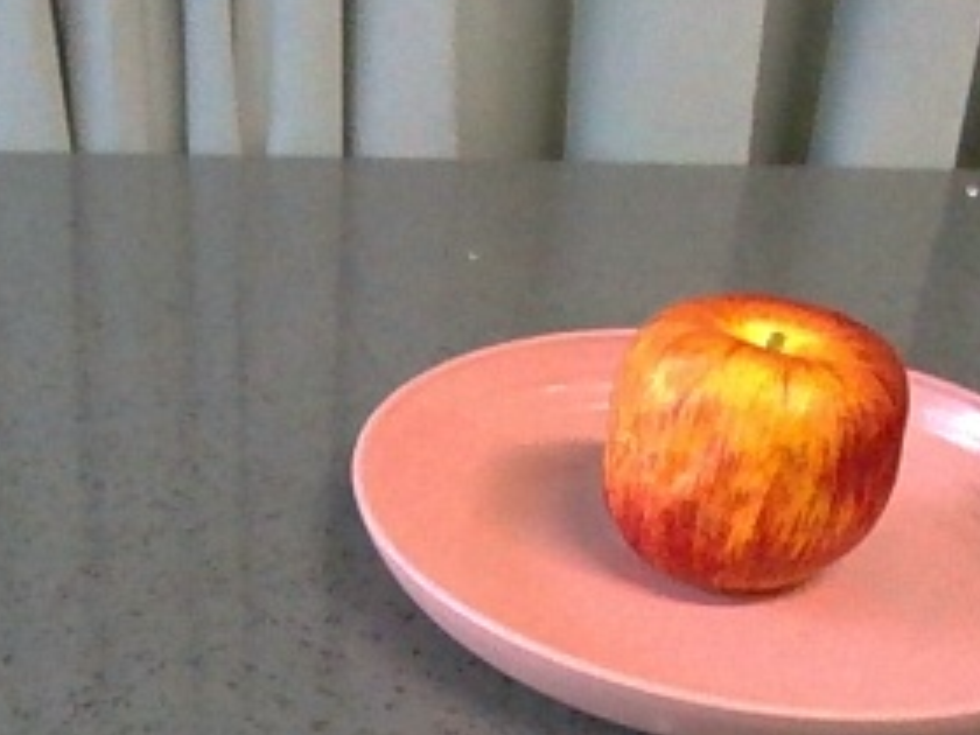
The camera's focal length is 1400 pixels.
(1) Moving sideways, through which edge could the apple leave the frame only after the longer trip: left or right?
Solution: left
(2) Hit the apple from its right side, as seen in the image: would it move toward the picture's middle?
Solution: yes
